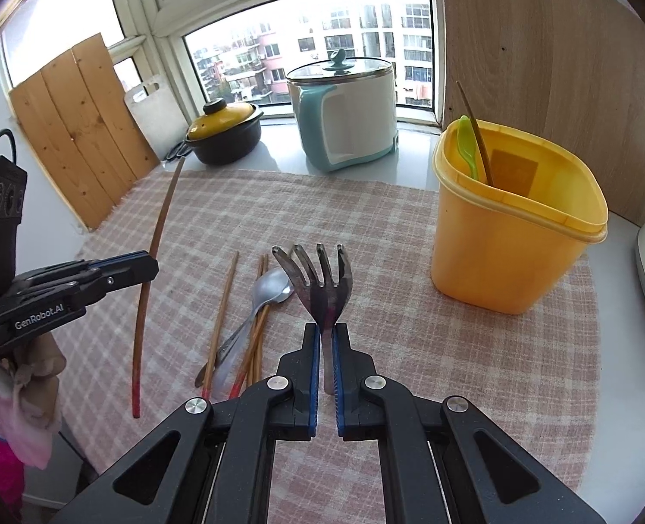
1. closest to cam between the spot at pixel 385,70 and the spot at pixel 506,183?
The spot at pixel 506,183
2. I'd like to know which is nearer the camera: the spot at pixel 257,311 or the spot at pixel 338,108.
The spot at pixel 257,311
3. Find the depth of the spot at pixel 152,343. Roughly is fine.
262 mm
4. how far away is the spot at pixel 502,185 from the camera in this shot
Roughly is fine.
209 mm
